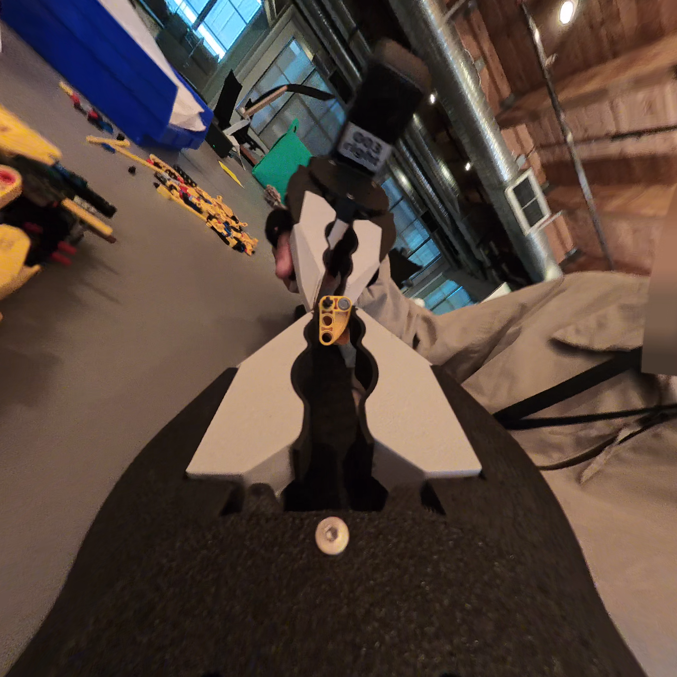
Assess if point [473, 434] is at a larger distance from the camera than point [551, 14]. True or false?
false

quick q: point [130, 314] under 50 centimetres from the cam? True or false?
true

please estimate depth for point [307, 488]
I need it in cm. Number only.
19.5

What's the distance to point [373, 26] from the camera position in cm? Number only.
401.8

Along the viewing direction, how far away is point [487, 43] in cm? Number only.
314.0

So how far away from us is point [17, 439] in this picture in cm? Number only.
11.1

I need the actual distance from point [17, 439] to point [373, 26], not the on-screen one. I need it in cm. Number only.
595.7

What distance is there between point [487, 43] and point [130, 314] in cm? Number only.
473.1

